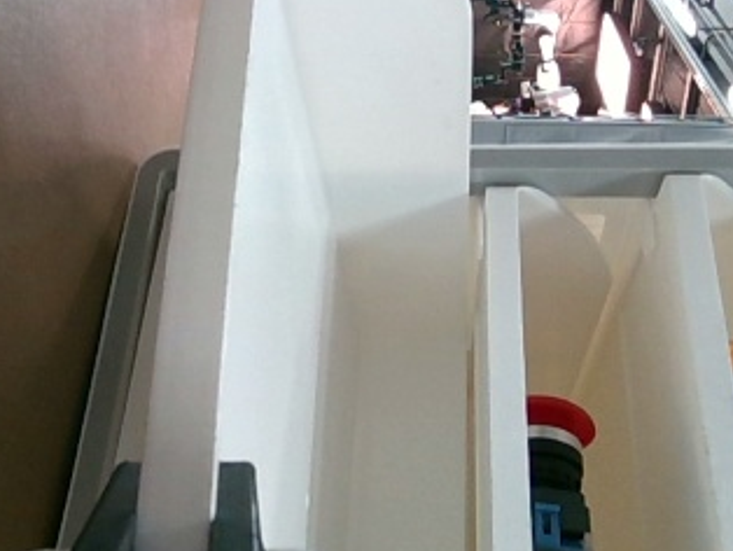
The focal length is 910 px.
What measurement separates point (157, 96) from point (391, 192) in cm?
13.4

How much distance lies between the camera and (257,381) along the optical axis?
0.253m

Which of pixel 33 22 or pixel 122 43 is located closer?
pixel 33 22

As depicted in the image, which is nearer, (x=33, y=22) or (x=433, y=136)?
(x=33, y=22)

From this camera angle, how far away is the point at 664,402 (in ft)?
1.158

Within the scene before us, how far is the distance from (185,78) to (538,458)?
0.243 meters

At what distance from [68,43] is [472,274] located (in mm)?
173

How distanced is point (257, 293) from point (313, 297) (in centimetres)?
6.2

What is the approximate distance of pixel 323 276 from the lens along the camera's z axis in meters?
0.329

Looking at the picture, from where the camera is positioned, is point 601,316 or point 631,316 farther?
point 601,316

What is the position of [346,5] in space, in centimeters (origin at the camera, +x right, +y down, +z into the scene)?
(-0.6, -8.2, 27.2)

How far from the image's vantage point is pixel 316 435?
0.324 m

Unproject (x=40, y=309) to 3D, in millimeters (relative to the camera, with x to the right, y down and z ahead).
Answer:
(-107, 11, 288)

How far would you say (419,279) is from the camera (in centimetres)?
34.8

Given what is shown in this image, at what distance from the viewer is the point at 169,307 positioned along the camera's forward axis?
0.501ft

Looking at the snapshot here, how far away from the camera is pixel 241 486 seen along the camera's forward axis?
0.153 m

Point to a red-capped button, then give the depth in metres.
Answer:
(559, 500), 0.336 metres

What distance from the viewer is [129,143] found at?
363 millimetres
